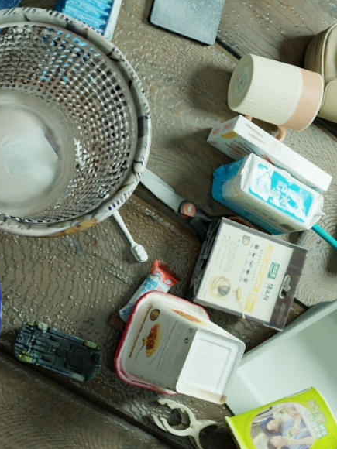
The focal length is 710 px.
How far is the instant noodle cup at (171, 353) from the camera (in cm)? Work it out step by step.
Endpoints: (123, 330), (233, 373)
Real span ≈ 14.0 cm
Span in pixels = √((233 − 123)² + (373 − 330)²) = 118 px
Distance from the camera = focal length × real span / span in pixels = 710 × 14.0 / 118 = 84.2 cm
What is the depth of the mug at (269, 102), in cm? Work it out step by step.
Endpoints: (229, 82), (319, 110)
Real span ≈ 12.9 cm
Span in pixels = √((319 − 229)² + (110 − 82)²) = 94 px
Distance from the camera = focal length × real span / span in pixels = 710 × 12.9 / 94 = 97.4 cm
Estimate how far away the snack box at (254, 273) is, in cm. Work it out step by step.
Endpoints: (198, 256), (296, 289)
Real span ≈ 13.4 cm
Span in pixels = √((296 − 198)² + (289 − 256)²) = 103 px
Distance from the camera = focal length × real span / span in pixels = 710 × 13.4 / 103 = 92.4 cm
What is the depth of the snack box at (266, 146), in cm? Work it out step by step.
Endpoints: (220, 123), (324, 192)
Real span ≈ 16.8 cm
Span in pixels = √((324 − 220)² + (192 − 123)²) = 125 px
Distance from the camera = focal length × real span / span in pixels = 710 × 16.8 / 125 = 95.4 cm
